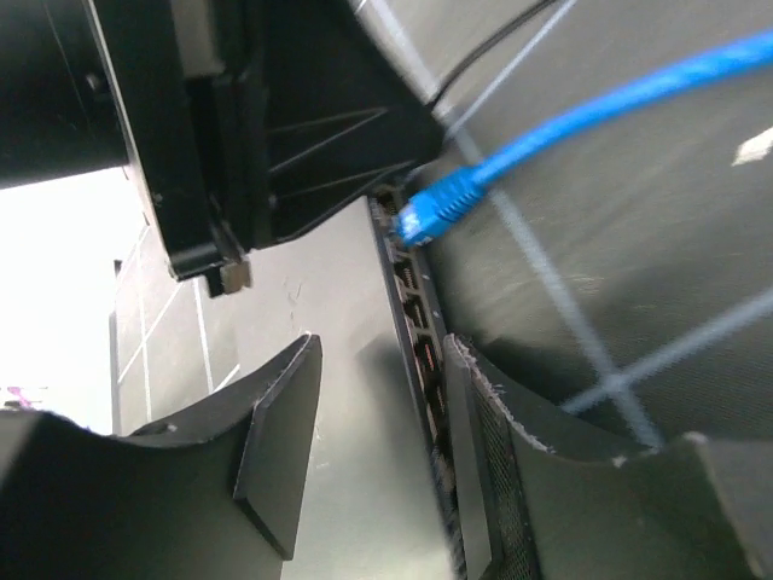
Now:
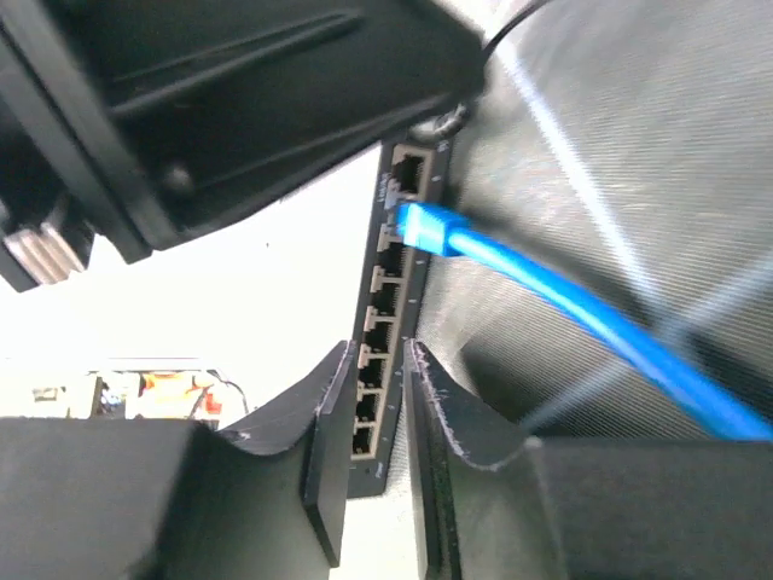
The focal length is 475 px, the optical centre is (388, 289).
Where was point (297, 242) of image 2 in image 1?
hidden
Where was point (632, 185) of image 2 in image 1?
[580, 277]
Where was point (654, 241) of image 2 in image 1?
[597, 318]
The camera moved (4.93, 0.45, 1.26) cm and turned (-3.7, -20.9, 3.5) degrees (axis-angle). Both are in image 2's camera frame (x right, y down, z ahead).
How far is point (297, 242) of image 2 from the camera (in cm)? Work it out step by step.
In image 1: hidden, so can't triangulate
Estimated depth ≈ 39.3 cm
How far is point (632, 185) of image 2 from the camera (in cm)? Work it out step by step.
In image 1: (580, 277)
Lens distortion: small
Without the rotation = (580, 277) rotated by (3.7, 20.9, -3.5) degrees = (829, 217)
Parallax in x = 829 − 632 = 197 px
Pixels from centre = 829 − 388 = 441 px
Depth = (focal length × move right − pixels from centre × move ahead) ÷ parallax = (475 × 4.93 − 441 × 1.26) ÷ 197 = (2341.75 − 555.66) ÷ 197 = 1786.09 ÷ 197 = 9.1 cm
